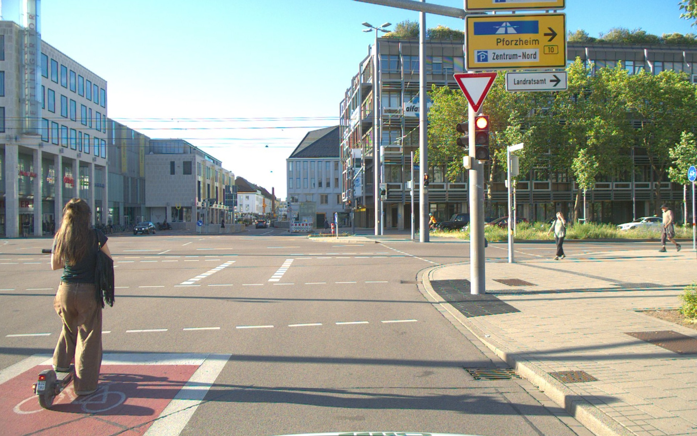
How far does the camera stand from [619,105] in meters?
58.7

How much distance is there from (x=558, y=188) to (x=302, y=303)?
64528 millimetres

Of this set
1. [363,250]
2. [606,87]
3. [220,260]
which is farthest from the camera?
[606,87]

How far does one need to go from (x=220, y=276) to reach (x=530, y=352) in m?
9.70

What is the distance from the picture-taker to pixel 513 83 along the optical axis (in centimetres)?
1111

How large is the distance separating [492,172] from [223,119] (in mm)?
36514

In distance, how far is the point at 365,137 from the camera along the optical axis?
241 ft

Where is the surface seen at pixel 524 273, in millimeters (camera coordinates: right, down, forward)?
(4256, 1407, 14701)

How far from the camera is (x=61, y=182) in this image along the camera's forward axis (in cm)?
7063

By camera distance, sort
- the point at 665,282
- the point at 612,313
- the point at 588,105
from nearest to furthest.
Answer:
the point at 612,313 < the point at 665,282 < the point at 588,105

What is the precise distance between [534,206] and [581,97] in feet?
55.3

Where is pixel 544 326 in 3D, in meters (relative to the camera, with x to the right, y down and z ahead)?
(2.54, 1.42, 7.82)

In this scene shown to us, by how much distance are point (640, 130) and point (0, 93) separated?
6796 centimetres

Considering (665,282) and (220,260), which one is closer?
(665,282)

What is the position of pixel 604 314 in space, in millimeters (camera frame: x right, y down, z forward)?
(3619, 1379, 8478)

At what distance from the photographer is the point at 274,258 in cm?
2039

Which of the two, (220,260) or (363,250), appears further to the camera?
(363,250)

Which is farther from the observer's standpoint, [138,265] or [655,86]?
[655,86]

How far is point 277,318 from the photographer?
338 inches

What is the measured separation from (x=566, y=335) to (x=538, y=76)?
554 centimetres

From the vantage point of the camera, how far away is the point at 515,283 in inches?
506

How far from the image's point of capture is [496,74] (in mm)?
11186

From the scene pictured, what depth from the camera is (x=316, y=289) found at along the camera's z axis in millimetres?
11931
